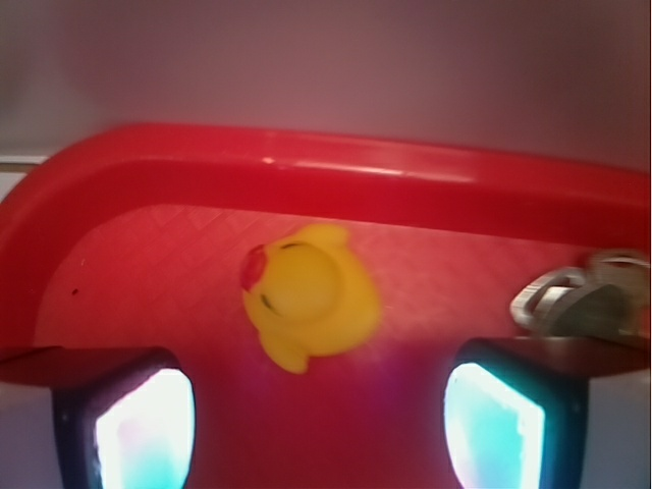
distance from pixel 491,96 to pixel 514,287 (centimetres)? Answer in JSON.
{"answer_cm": 5.3}

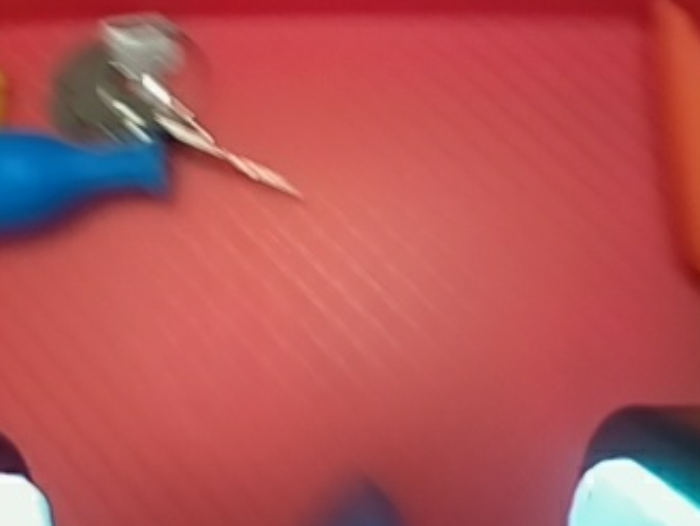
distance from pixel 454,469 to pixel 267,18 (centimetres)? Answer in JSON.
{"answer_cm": 16.5}

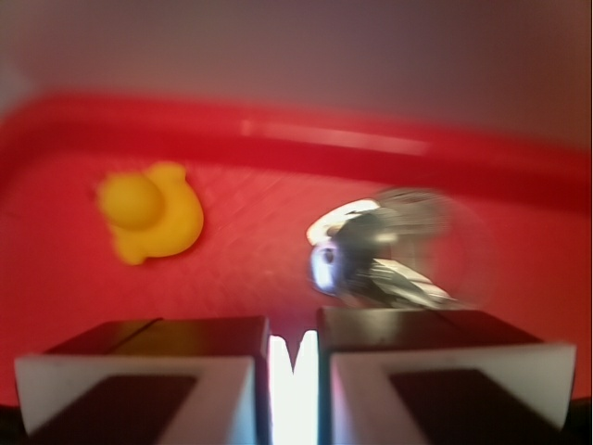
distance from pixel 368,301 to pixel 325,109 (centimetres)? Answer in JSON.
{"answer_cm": 6.9}

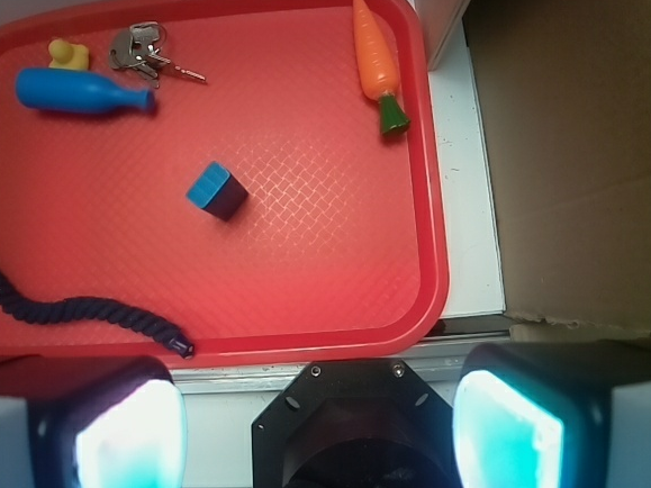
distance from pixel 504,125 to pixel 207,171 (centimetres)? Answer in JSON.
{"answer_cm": 21.1}

